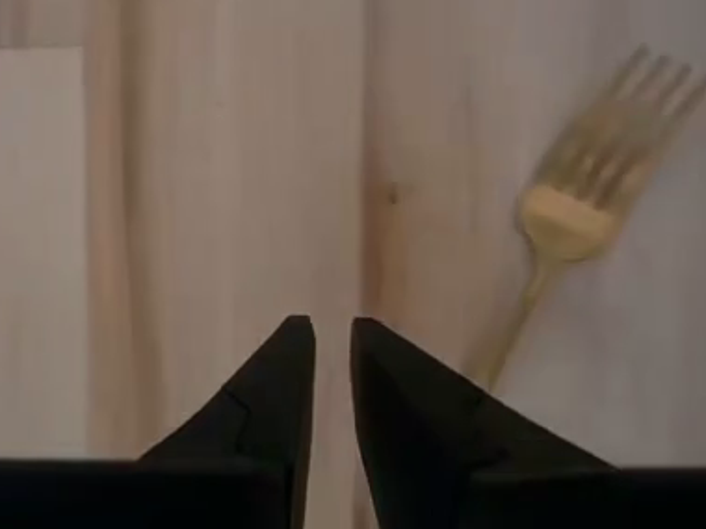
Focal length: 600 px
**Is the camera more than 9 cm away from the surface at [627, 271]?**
yes

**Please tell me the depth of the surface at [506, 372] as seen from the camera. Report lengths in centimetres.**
roughly 19.3 cm

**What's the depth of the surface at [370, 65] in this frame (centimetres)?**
roughly 18.7 cm

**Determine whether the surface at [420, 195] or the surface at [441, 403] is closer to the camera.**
the surface at [441, 403]

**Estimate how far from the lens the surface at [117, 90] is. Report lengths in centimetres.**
roughly 19.1 cm

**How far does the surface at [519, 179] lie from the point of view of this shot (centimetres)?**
roughly 18.8 cm

